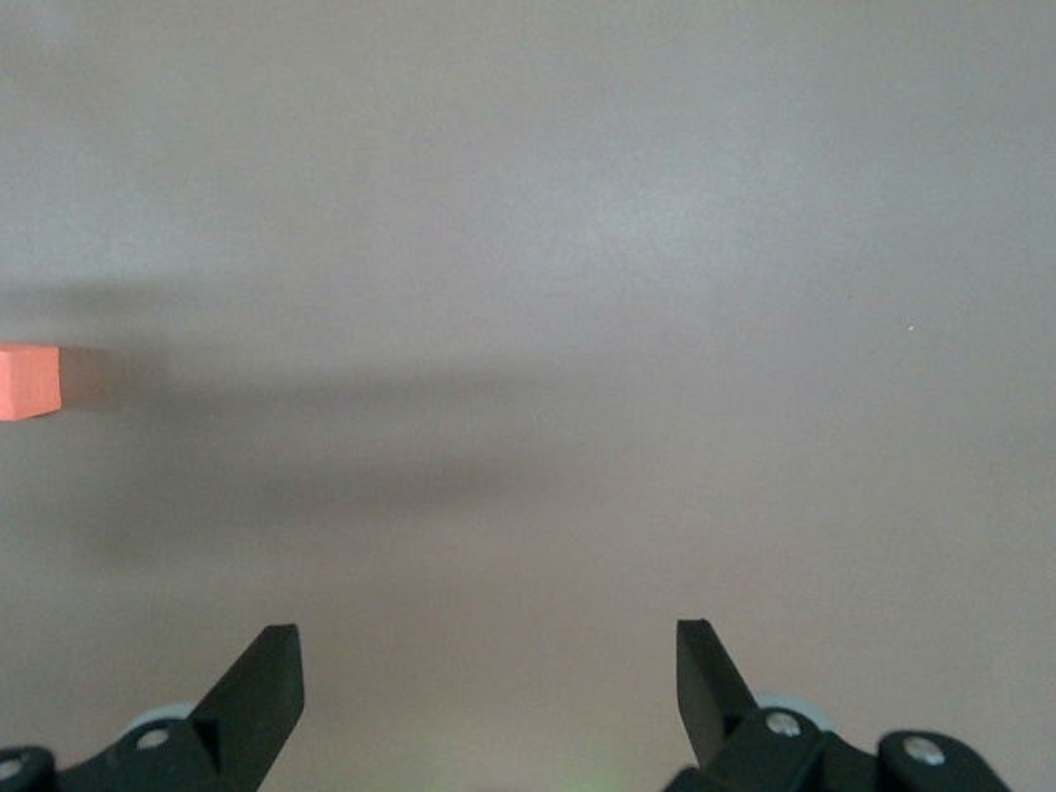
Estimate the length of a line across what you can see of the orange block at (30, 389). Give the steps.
True size ≈ 6.6 cm
Edge pixels: (30, 345), (30, 416)
Apparent size = 416 − 345 = 71 px
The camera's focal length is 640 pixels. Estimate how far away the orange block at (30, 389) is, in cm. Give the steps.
Distance = focal length × true size ÷ apparent size = 640 × 6.6 ÷ 71 = 59.5 cm
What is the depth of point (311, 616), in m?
0.66
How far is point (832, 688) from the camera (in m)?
0.65
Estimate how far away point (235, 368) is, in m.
0.62
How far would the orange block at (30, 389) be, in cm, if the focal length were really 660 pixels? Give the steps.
Distance = focal length × true size ÷ apparent size = 660 × 6.6 ÷ 71 = 61.4 cm
